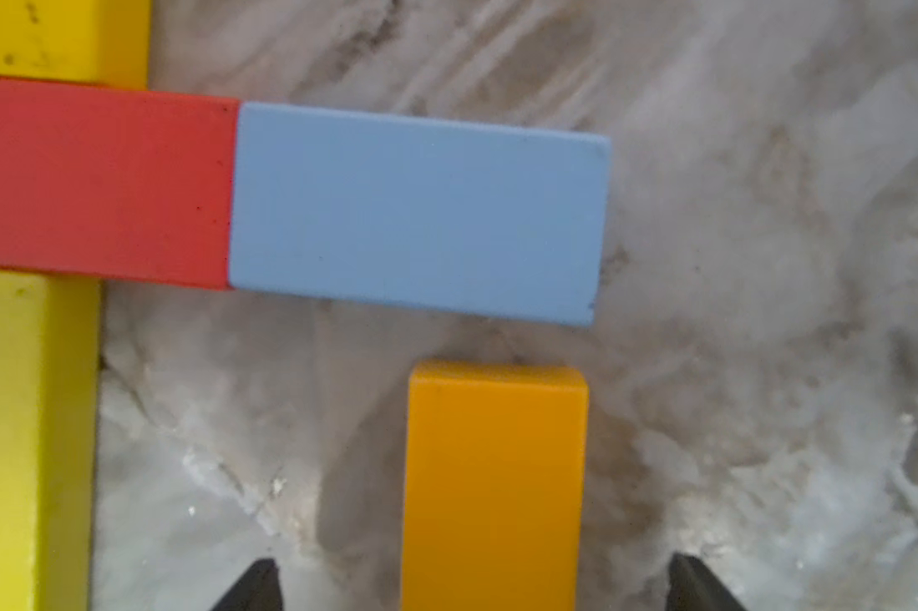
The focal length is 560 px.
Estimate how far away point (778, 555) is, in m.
0.105
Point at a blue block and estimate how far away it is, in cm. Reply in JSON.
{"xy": [418, 213], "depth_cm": 8.9}
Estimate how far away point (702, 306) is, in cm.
10.2
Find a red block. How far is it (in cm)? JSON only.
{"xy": [61, 179], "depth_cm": 9.2}
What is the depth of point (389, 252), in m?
0.090
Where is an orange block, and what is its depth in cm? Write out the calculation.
Position in the image: (492, 446)
Edges: (402, 565), (576, 572)
Size in the image = sqrt((576 - 402)^2 + (572 - 565)^2) = 174 px
Physical size ≈ 2.9 cm
Distance from the camera = focal length * physical size / size in the image = 560 * 2.9 / 174 = 9.3 cm
